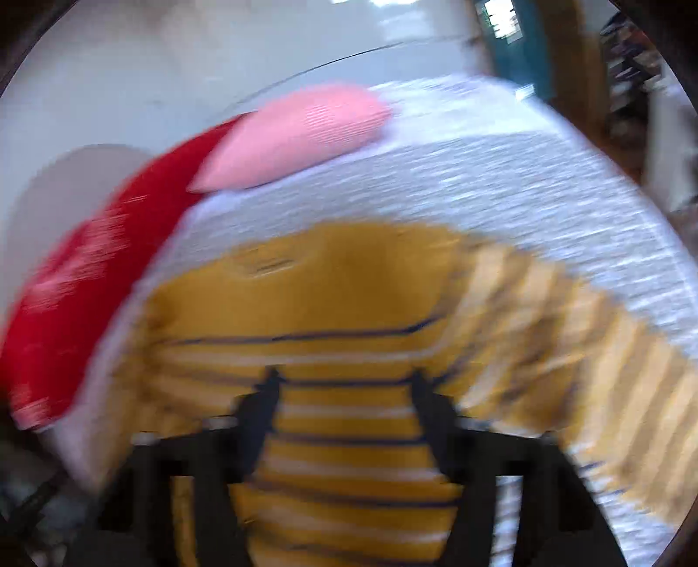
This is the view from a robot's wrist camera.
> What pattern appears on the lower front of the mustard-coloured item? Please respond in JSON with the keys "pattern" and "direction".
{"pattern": "stripes", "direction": "horizontal"}
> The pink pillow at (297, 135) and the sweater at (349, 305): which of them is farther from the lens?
the pink pillow
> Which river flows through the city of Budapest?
The Danube
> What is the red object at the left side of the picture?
A red pillow or cushion
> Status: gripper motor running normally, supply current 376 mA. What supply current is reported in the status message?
The reported supply current is 376 mA.
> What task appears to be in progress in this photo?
Handling or folding a garment
